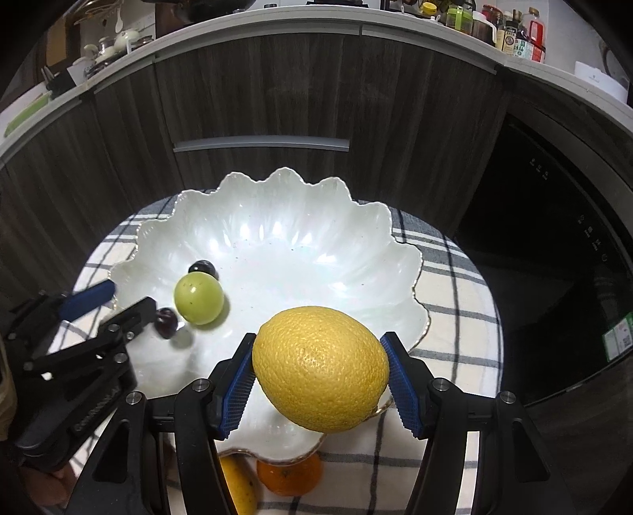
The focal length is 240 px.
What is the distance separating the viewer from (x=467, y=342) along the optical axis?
0.218 m

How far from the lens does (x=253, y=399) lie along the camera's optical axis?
6.99 inches

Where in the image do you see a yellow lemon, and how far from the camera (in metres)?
(320, 368), 0.080 metres

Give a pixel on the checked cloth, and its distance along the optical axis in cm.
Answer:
[446, 301], 24.9 cm

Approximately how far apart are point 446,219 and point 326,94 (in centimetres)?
56.2

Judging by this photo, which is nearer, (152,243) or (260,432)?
(260,432)

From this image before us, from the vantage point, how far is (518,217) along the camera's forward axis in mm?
477

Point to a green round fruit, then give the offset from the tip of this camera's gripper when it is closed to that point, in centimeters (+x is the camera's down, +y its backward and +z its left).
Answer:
[199, 300], offset (-1.3, -6.4, 10.6)

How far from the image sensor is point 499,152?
0.455 metres

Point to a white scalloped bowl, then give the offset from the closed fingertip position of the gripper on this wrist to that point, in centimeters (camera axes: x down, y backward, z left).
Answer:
(276, 197), offset (-12.4, -14.4, 5.2)

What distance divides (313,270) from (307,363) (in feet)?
0.599

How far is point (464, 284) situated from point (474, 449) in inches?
7.59

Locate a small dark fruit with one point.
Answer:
(202, 267)

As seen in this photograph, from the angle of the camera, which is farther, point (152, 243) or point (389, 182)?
point (389, 182)

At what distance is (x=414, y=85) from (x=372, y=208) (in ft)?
1.591

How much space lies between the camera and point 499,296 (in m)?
0.723

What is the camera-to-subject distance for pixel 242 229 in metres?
0.277

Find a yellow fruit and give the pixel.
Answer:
[237,487]

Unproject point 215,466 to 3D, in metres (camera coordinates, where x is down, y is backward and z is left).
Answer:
(0.048, -0.042, 0.026)

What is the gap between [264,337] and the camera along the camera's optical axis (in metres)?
0.096

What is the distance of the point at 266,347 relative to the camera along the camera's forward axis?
0.092m

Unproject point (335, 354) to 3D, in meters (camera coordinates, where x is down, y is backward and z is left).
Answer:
(0.029, -0.084, -0.006)

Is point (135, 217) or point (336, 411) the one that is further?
point (135, 217)
